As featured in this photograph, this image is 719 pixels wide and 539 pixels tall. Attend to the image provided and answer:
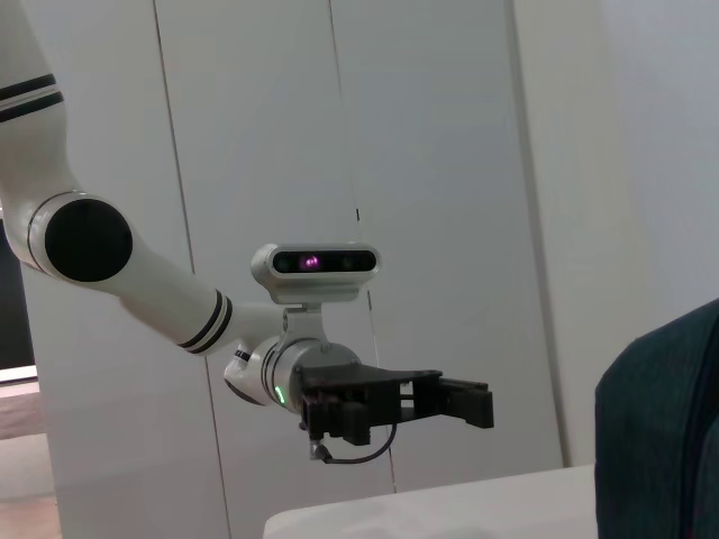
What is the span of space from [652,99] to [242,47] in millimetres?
815

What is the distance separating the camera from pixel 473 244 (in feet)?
4.56

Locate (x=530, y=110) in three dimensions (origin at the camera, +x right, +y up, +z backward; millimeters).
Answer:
(321, 316, -1340)

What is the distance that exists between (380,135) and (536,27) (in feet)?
1.16

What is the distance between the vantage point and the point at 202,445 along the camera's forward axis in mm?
1423

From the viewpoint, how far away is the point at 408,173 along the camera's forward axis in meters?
1.39

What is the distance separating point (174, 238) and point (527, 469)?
872 mm

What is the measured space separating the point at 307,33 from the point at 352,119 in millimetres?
194

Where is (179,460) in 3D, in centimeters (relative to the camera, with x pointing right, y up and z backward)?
(-39.0, -39.4, -142.3)

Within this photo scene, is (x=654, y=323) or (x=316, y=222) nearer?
(x=654, y=323)

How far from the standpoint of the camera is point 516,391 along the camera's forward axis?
141.6 centimetres

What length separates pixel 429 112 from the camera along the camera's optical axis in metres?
1.38

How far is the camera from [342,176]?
138.7cm

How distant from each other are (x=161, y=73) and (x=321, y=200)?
0.41 meters

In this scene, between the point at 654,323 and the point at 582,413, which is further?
the point at 582,413

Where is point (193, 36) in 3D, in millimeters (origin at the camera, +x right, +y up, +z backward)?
(-346, 471, -1371)

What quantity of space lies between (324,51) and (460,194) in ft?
1.31

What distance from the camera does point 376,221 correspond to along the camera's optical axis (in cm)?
138.9

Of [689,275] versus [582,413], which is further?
[582,413]

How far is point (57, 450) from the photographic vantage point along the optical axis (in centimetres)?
141.5

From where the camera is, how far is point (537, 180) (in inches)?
53.28
